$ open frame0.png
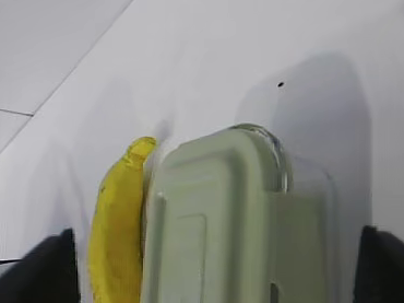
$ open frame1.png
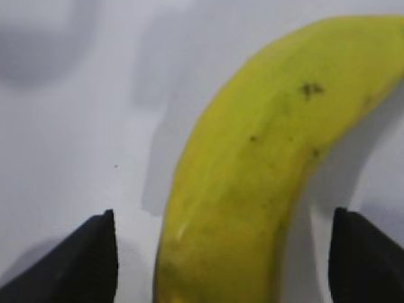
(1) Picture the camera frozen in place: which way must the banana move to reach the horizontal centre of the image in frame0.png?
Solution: right
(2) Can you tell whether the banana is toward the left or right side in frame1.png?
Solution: right
